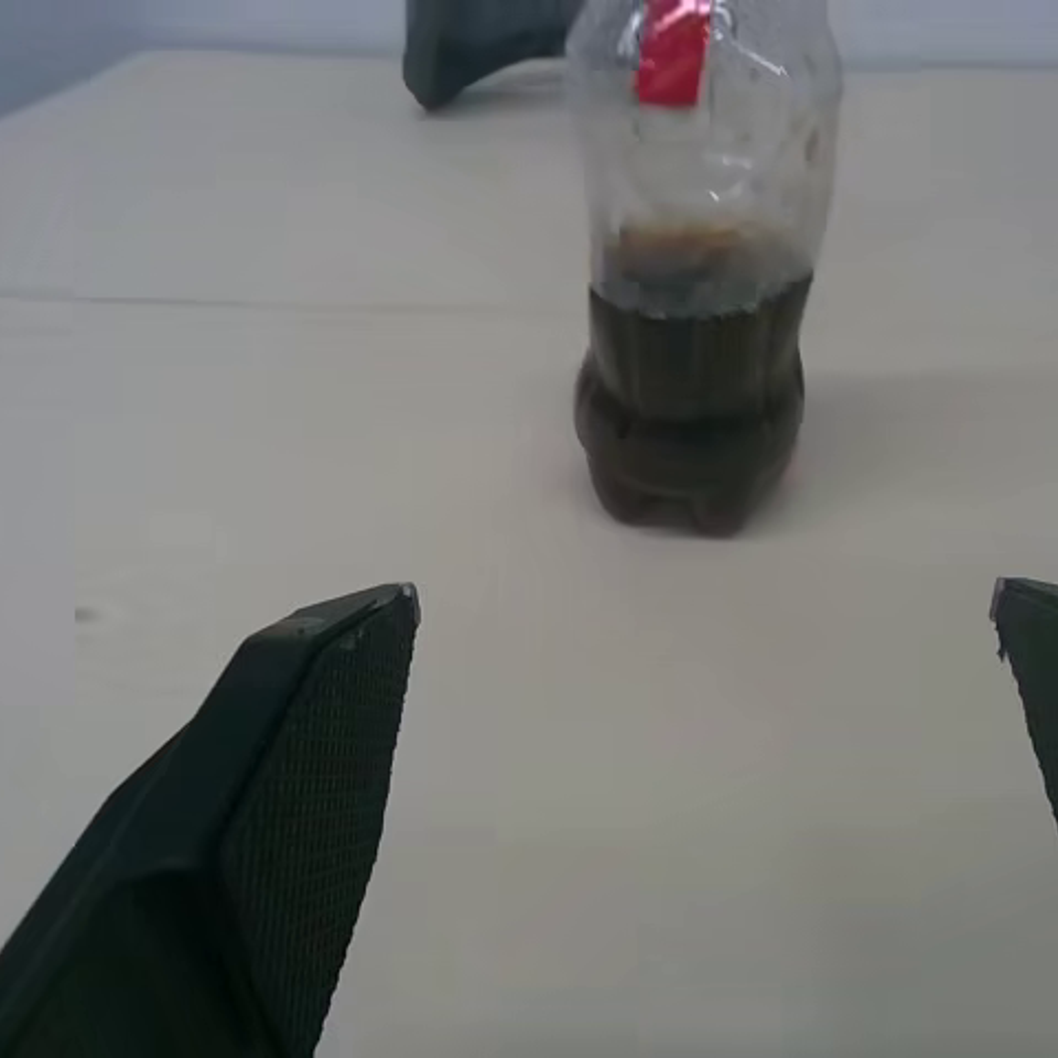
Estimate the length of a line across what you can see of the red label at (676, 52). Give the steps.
True span ~ 1.2 cm
Opposite edges: (641, 46), (704, 57)
Span in the image = sqrt((704 - 641)**2 + (57 - 46)**2) = 64 px
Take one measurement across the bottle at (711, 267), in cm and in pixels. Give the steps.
True span ~ 5.4 cm
Opposite edges: (591, 267), (812, 267)
Span in the image = 812 - 591 = 221 px
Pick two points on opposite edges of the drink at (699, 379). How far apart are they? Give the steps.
True span ~ 5.9 cm
Opposite edges: (582, 369), (804, 388)
Span in the image = sqrt((804 - 582)**2 + (388 - 369)**2) = 223 px
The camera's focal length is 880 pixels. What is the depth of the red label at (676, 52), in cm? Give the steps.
Distance from the camera = focal length * true span / span in the image = 880 * 1.2 / 64 = 16.5 cm
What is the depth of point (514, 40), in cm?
54.9
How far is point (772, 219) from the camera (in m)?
0.190
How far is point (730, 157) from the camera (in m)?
0.181
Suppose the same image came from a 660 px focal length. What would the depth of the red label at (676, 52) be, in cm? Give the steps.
Distance from the camera = focal length * true span / span in the image = 660 * 1.2 / 64 = 12.4 cm
